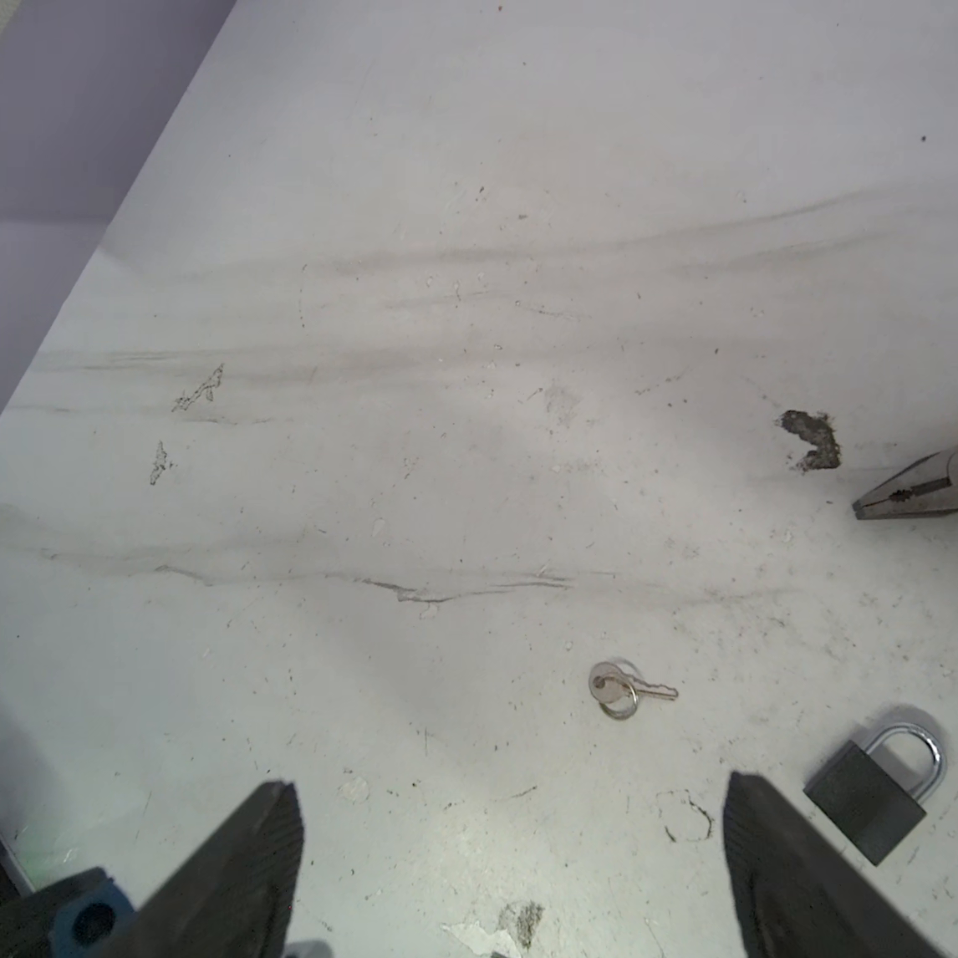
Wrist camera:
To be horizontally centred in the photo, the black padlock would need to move left.
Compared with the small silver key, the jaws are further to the left in the image.
